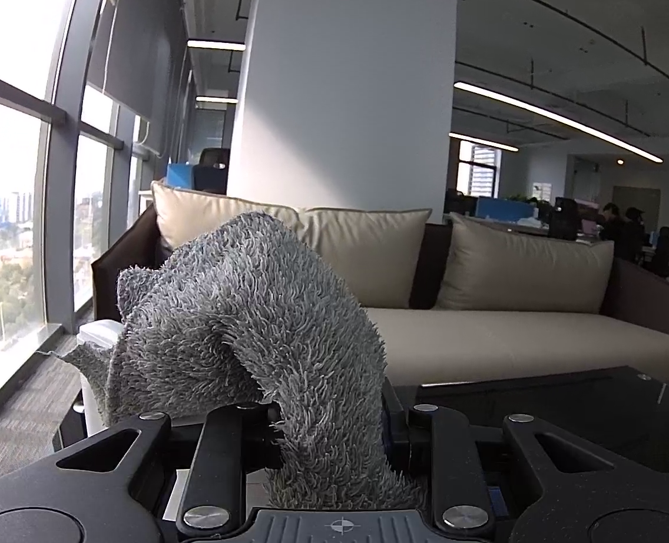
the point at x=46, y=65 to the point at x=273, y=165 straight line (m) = 1.6
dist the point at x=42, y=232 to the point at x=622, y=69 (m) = 7.4
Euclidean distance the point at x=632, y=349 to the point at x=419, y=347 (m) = 0.9
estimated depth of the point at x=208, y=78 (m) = 6.6
